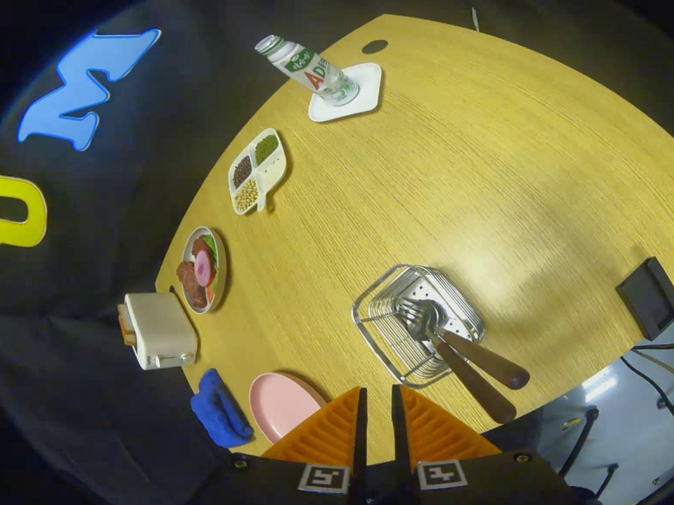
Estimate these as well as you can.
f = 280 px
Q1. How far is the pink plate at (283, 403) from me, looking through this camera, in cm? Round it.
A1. 40

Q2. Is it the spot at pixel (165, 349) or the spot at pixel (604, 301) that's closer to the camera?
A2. spot at pixel (604, 301)

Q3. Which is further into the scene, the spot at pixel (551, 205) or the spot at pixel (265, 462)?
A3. spot at pixel (551, 205)

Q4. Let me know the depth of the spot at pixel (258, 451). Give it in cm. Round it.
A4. 44

